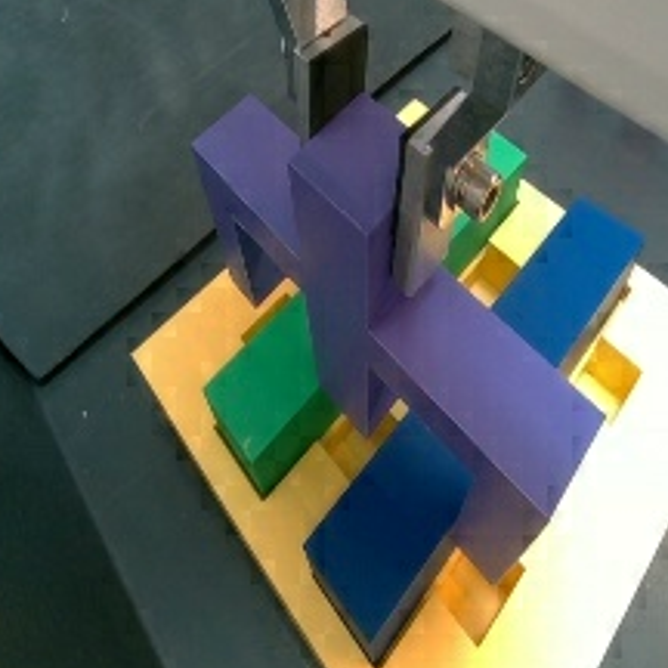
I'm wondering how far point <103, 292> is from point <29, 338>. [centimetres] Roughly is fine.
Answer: Looks like 5 cm.
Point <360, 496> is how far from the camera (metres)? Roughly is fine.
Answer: I'd say 0.19 m.
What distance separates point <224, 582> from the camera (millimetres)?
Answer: The camera is 259 mm from point <224, 582>.
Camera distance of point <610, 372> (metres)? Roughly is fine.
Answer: Its depth is about 0.25 m.
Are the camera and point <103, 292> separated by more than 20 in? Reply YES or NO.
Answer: NO
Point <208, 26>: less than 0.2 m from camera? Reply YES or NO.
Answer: NO
